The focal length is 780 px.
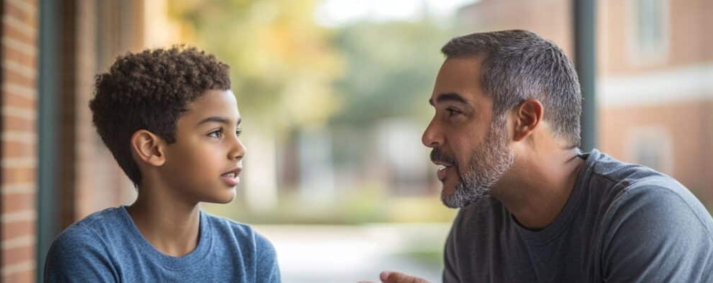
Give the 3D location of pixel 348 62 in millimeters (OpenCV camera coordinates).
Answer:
(-172, -1734, 16966)

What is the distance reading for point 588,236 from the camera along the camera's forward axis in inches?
67.6

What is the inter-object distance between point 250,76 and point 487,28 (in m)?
5.87

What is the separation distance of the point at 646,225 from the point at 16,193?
73.3 inches

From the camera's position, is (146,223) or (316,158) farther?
(316,158)

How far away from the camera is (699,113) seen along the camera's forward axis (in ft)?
44.7

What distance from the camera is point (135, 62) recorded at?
1.79m

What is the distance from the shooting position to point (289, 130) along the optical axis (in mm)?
16297

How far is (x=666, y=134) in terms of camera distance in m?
14.0

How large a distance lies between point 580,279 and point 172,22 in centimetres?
711

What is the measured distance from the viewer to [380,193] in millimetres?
16549

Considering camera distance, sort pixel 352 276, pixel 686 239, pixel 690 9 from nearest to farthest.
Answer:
pixel 686 239, pixel 352 276, pixel 690 9

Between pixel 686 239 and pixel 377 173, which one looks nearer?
pixel 686 239

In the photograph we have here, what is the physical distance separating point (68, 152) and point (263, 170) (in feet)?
43.1

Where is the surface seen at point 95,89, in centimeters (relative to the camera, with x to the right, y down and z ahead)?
(-63, -13, 186)

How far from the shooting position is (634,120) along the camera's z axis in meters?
14.3

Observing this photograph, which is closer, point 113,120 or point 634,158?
point 113,120

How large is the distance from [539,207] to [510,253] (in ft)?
0.47

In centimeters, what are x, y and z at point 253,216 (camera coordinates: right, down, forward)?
(-190, 138, 1431)

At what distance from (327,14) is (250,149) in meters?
4.07

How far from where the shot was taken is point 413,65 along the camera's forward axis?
55.8 feet

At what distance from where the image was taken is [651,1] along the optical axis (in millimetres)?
14344

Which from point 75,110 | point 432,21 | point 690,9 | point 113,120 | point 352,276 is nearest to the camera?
point 113,120
